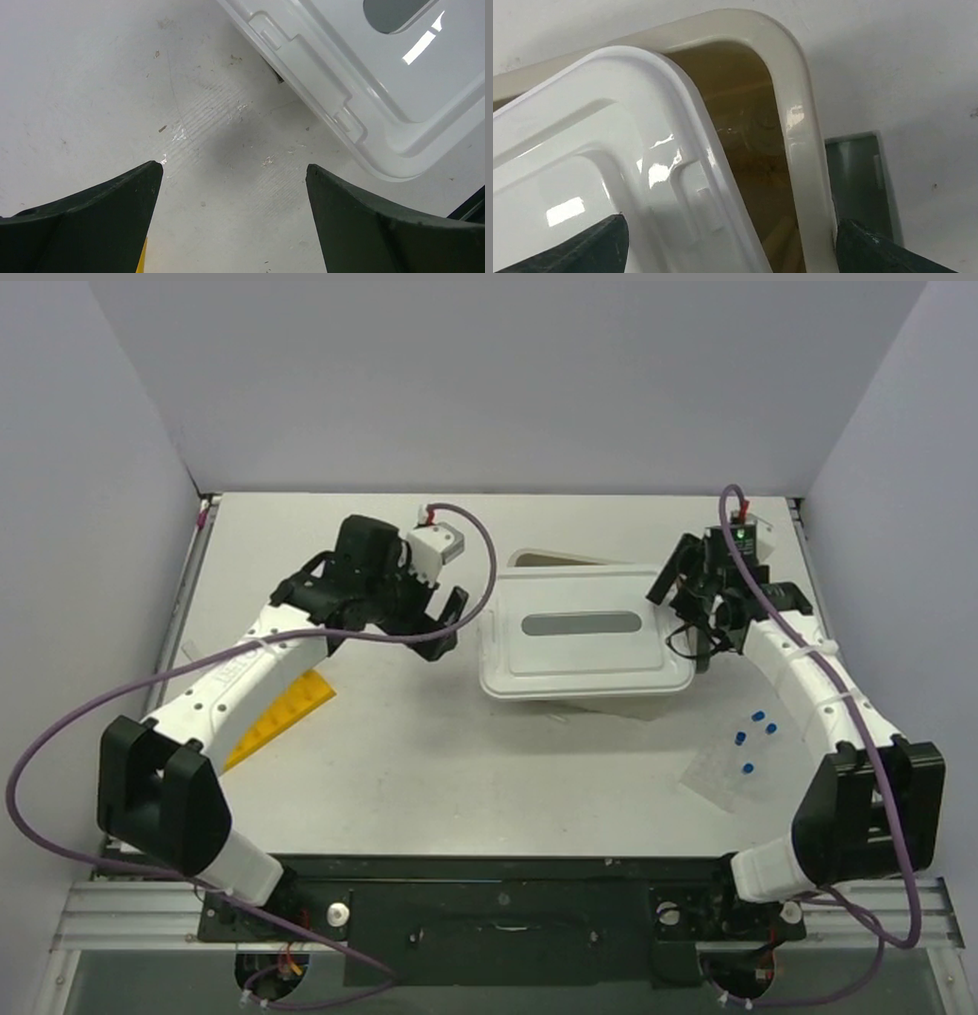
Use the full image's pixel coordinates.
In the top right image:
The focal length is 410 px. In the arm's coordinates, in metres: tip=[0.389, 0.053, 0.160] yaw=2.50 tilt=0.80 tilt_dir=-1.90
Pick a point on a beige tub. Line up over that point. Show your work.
Beige tub: at (805, 135)
Spot straight below the gripper: (730, 223)
Error right in the picture ≈ 0.025 m
Error up in the picture ≈ 0.032 m
Picture right, in the arm's axes = (cos(yaw), sin(yaw)) = (cos(2.50), sin(2.50)) = (-0.801, 0.598)
Picture up, in the arm's axes = (-sin(yaw), cos(yaw)) = (-0.598, -0.801)
Move = error right × picture right + error up × picture up = 0.025 × (-0.801, 0.598) + 0.032 × (-0.598, -0.801) = (-0.039, -0.011) m
Goal = tip + move = (0.389, 0.053) + (-0.039, -0.011) = (0.350, 0.042) m
Length of the move = √((-0.039)² + (-0.011)²) = 0.041 m
Lined up before moving (within 0.02 m)? 0.041 ≥ 0.02, so no
